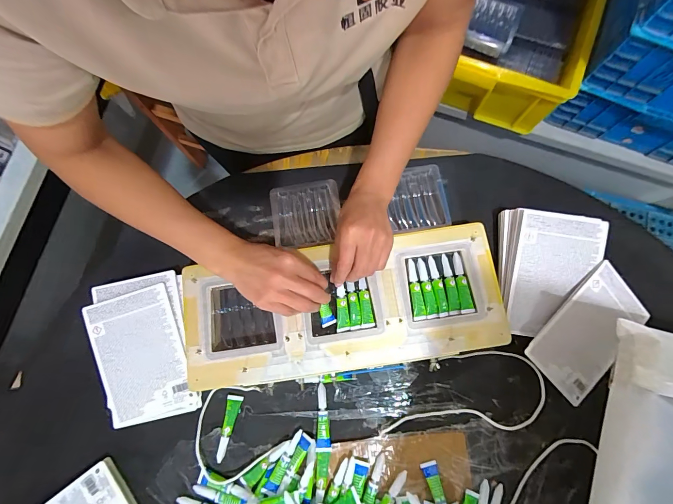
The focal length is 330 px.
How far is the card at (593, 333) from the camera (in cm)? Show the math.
Opposite edges: (629, 287), (549, 381)
True size ≈ 16.4 cm
Size in pixels = √((629 - 549)² + (381 - 287)²) = 123 px
Distance = focal length × true size / size in pixels = 330 × 16.4 / 123 = 44.0 cm
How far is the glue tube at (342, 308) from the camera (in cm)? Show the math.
Opposite edges: (342, 284), (343, 331)
True size ≈ 6.3 cm
Size in pixels = √((343 - 342)² + (331 - 284)²) = 47 px
Distance = focal length × true size / size in pixels = 330 × 6.3 / 47 = 44.2 cm
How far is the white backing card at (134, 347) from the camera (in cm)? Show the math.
Opposite edges: (123, 295), (157, 420)
True size ≈ 17.7 cm
Size in pixels = √((157 - 123)² + (420 - 295)²) = 130 px
Distance = focal length × true size / size in pixels = 330 × 17.7 / 130 = 44.9 cm
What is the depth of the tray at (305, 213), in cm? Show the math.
Opposite edges: (270, 208), (340, 208)
True size ≈ 10.5 cm
Size in pixels = 340 - 270 = 70 px
Distance = focal length × true size / size in pixels = 330 × 10.5 / 70 = 49.5 cm
